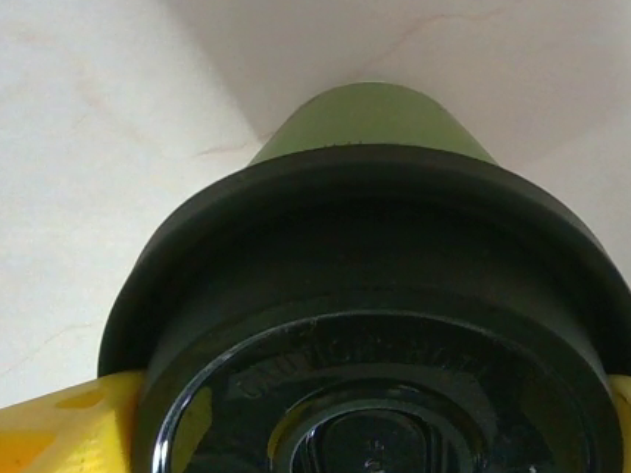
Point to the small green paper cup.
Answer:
(374, 125)

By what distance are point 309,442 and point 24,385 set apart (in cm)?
20.1

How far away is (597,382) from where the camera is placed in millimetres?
73

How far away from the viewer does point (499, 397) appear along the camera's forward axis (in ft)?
0.248

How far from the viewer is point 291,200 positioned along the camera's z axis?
84mm

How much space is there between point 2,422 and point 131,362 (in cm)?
2.1

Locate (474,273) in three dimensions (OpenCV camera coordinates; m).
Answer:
(0.020, 0.005, 0.072)

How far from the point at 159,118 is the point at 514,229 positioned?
0.462ft

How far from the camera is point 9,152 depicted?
198 millimetres

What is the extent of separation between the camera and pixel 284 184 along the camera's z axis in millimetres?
82

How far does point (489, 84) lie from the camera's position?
186 millimetres

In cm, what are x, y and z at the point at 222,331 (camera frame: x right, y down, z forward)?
(-1.1, 1.1, 7.3)

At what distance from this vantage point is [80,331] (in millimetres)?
232

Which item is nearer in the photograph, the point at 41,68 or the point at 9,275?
the point at 41,68

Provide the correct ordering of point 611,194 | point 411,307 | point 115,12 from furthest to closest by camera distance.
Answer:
point 611,194
point 115,12
point 411,307

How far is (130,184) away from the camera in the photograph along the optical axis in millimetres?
203

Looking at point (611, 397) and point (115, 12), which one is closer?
point (611, 397)

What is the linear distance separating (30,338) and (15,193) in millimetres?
61
